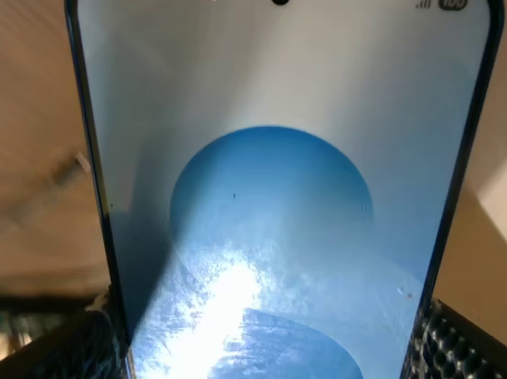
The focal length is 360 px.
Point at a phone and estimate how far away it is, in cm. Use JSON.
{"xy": [282, 103], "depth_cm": 6.9}
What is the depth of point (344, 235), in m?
0.080
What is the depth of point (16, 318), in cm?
44.9
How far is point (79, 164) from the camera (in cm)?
26.1
